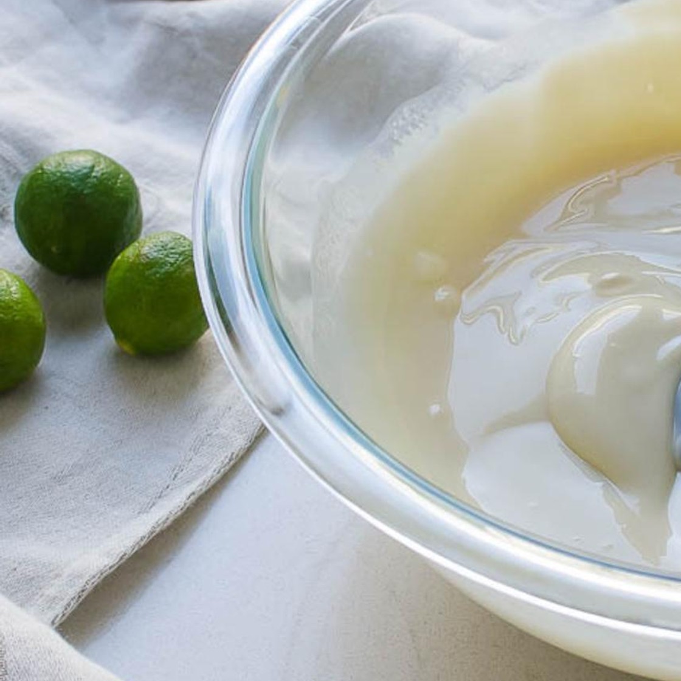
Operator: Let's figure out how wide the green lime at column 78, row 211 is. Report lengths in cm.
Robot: 4.1 cm
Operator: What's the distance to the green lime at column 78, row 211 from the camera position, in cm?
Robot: 66.9 cm
